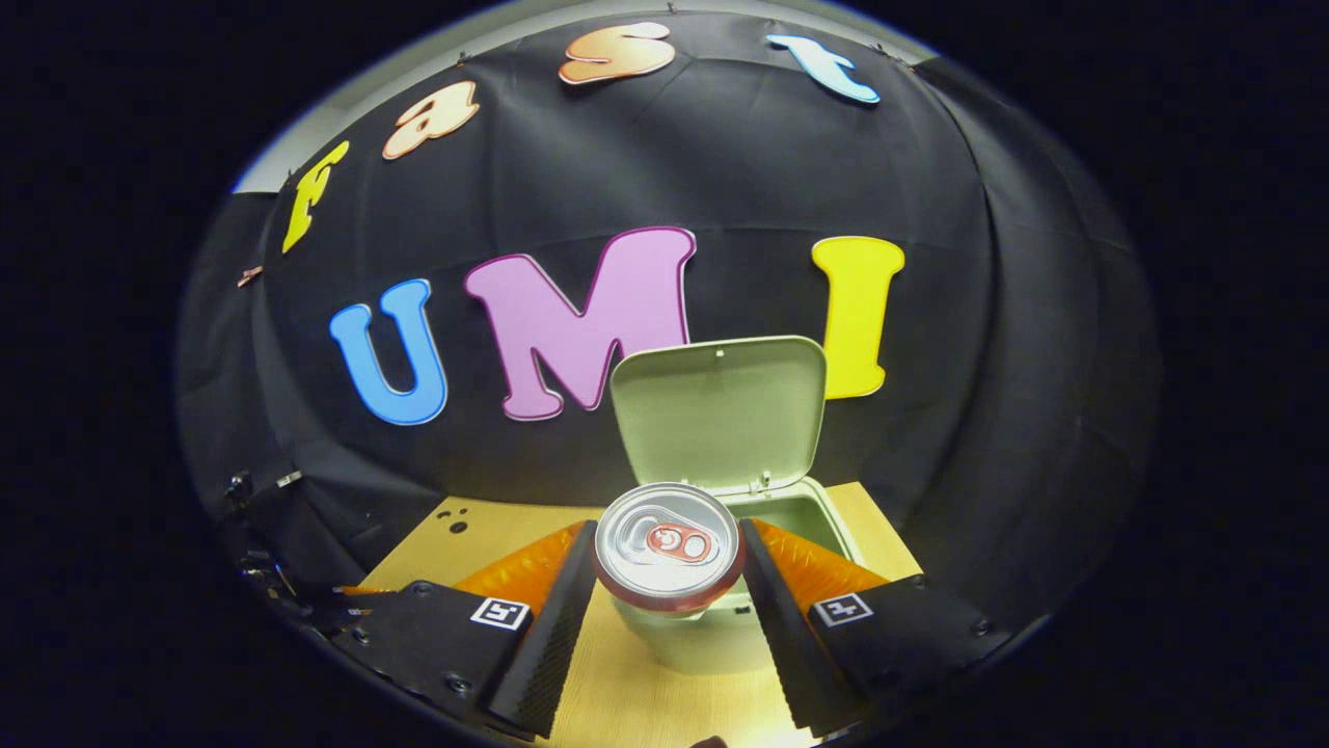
Prompt: Across, is the raised lid bigger than 40 cm? Answer yes or no.
Response: No.

Prompt: Say which is more distant from the camera: the raised lid or the red pop can.
Response: The raised lid.

Prompt: Any idea how far the red pop can @ (x=670, y=540) is from the raised lid @ (x=719, y=410)? Give it in cm.
Response: Approximately 19.0 cm.

